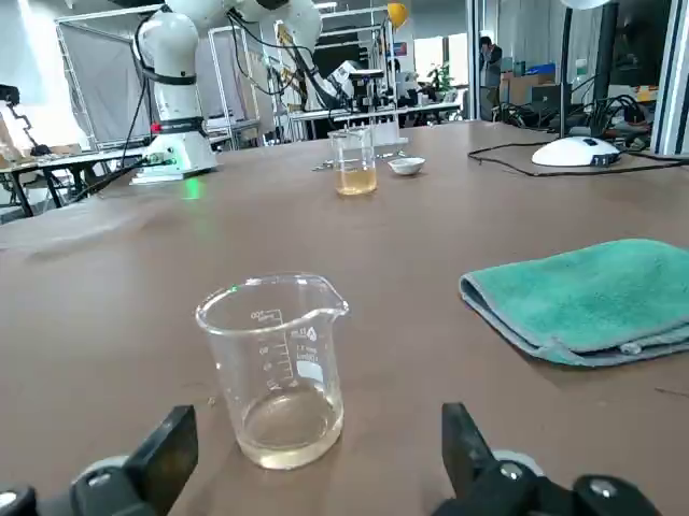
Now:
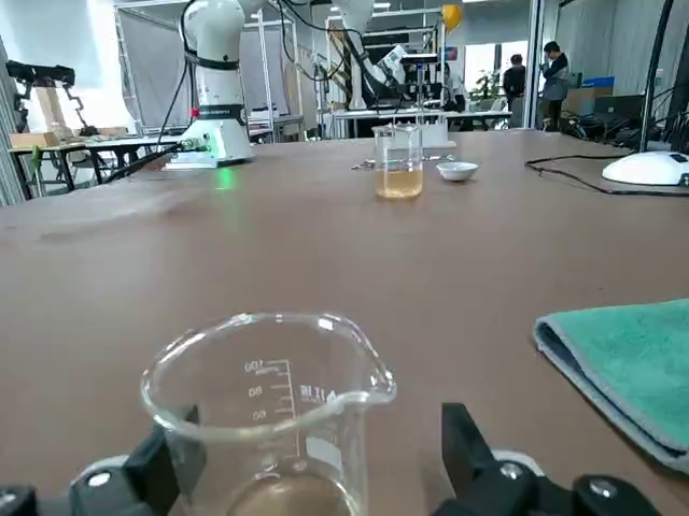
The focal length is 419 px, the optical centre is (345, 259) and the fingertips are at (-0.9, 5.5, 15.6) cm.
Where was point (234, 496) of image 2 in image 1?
[252, 405]
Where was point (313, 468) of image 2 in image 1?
[304, 383]
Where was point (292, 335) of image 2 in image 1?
[281, 292]
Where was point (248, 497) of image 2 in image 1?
[262, 404]
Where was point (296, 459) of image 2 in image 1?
[291, 380]
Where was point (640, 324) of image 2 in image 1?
[531, 272]
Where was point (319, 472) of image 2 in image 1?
[308, 385]
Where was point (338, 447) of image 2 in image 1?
[320, 366]
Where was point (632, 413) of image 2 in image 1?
[518, 329]
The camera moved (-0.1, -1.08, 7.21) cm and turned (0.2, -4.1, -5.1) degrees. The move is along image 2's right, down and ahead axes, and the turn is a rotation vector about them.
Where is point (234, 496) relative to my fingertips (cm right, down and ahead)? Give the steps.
In image 1: (252, 405)
Lens distortion: small
Corrected for the turn = (252, 405) rotated by (-0.2, 4.1, 5.1) degrees = (270, 397)
Disparity in y = 397 - 496 = -99 px
Pixels from centre = 397 - 259 = 138 px
Depth = (focal length · move down - pixels from centre · move ahead) / disparity = (419 · (-1.08) - 138 · 7.21) / (-99) = (-452.52 - 994.98) / (-99) = -1447.5 / (-99) = 14.6 cm
Right of the camera = (x - centre x) · depth / focal length = (234 - 345) · 14.6 / 419 = -3.9 cm
Down from the camera = (y - centre y) · depth / focal length = (496 - 259) · 14.6 / 419 = 8.3 cm
Offset = (right, down, depth) - fingertips = (-3.9, 8.3, 14.6) - (-0.9, 5.5, 15.6) = (-3.0, 2.8, -1.0) cm
Between the fingers? no
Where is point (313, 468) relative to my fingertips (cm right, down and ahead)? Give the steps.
In image 1: (304, 383)
Lens distortion: small
Corrected for the turn = (304, 383) rotated by (-0.2, 4.1, 5.1) degrees = (323, 381)
Disparity in y = 381 - 468 = -87 px
Pixels from centre = 381 - 259 = 122 px
Depth = (focal length · move down - pixels from centre · move ahead) / disparity = (419 · (-1.08) - 122 · 7.21) / (-87) = (-452.52 - 879.62) / (-87) = -1332.14 / (-87) = 15.3 cm
Right of the camera = (x - centre x) · depth / focal length = (313 - 345) · 15.3 / 419 = -1.2 cm
Down from the camera = (y - centre y) · depth / focal length = (468 - 259) · 15.3 / 419 = 7.6 cm
Offset = (right, down, depth) - fingertips = (-1.2, 7.6, 15.3) - (-0.9, 5.5, 15.6) = (-0.3, 2.1, -0.3) cm
Between the fingers? no
